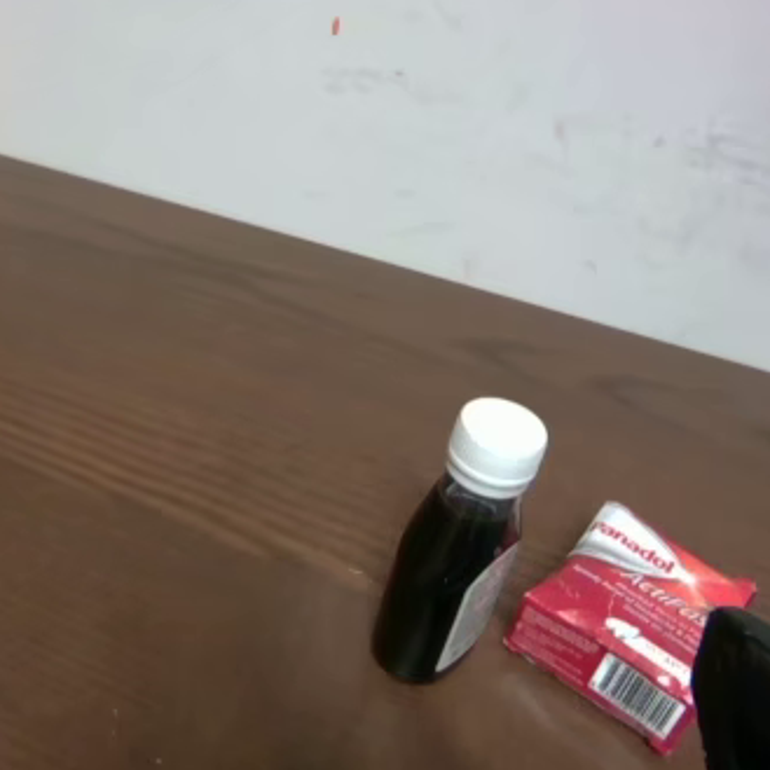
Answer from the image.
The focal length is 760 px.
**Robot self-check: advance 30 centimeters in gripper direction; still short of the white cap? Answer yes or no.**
no

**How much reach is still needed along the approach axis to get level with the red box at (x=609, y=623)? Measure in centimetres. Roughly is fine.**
about 15 centimeters

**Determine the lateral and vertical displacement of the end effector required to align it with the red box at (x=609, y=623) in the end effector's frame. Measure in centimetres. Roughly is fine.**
right by 11 centimeters; down by 14 centimeters

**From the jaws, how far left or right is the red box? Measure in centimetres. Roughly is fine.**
right by 11 centimeters

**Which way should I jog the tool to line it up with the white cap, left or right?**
right

